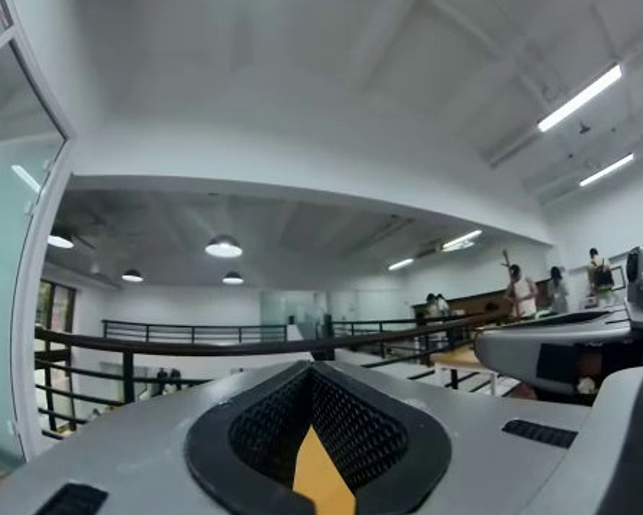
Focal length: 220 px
Estimate the distance between the camera and the point at (133, 91). No need to be exact.
Around 5 ft
Quick sanity check: the point at (276, 101) more than 3 ft out from the camera? (yes/no)
Yes
Which one is more in the foreground, the point at (319, 147) or the point at (245, 178)?
The point at (245, 178)
Camera-to-point at (387, 173) range? No need to be exact.
Around 7 ft
Say the depth of the point at (306, 296). No need to be exact.
Around 23 ft
Give me the range from the camera to the point at (430, 81). No need to be exact.
Around 7 ft
Work out how far the point at (319, 147) is from the point at (133, 91). No need to be exact.
Around 7 ft
